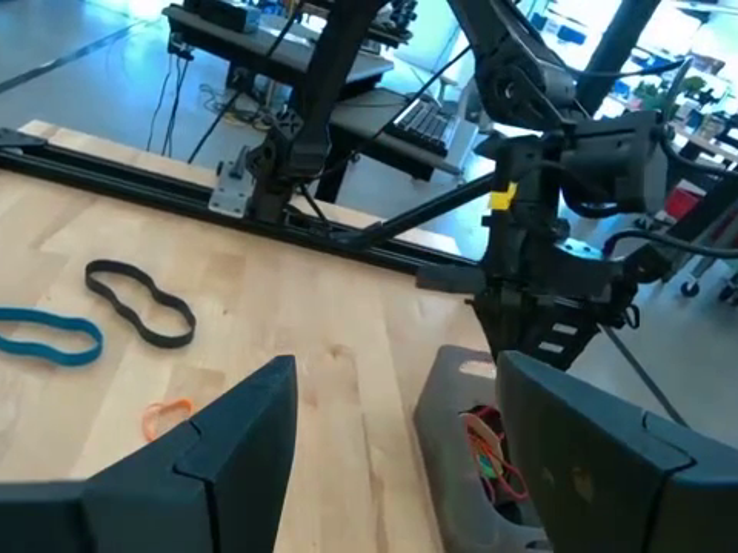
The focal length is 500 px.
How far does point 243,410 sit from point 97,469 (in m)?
0.35

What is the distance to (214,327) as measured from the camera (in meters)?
0.53

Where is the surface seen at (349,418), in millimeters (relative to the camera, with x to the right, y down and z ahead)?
(-19, 140, 488)

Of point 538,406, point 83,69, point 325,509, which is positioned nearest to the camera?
point 538,406

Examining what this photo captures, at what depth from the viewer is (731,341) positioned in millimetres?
3416

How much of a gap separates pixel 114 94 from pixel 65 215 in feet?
10.65

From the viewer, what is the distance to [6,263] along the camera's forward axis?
1.617ft

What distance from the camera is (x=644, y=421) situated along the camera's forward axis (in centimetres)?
7.2

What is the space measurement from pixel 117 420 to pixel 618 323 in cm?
81.2

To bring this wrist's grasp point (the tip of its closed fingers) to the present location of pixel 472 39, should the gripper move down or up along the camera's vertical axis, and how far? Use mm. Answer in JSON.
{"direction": "up", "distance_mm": 232}

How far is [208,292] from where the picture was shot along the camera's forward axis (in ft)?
1.87

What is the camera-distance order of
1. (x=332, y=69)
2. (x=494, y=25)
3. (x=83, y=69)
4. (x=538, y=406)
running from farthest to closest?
(x=83, y=69) > (x=332, y=69) > (x=494, y=25) > (x=538, y=406)

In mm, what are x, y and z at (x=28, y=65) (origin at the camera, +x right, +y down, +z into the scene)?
(-2276, -1413, 3221)

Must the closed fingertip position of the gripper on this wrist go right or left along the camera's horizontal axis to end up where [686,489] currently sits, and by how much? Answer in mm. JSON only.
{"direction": "right", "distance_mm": 29}

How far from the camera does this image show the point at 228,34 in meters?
1.16

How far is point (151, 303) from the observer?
0.52 meters

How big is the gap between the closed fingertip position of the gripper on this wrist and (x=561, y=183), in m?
0.35

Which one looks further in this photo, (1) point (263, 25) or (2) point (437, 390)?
(1) point (263, 25)

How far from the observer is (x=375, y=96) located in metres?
1.46

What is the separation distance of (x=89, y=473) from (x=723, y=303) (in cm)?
470.0

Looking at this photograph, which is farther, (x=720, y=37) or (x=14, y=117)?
(x=720, y=37)

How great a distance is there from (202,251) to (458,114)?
1.12m

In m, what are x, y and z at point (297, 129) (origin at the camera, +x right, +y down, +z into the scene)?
(-0.093, -0.191, 0.647)

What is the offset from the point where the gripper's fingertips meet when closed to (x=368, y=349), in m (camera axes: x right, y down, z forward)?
(-0.007, 0.066, 0.480)

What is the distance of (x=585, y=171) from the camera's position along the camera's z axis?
1.270ft

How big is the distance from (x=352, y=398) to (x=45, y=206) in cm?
44.5
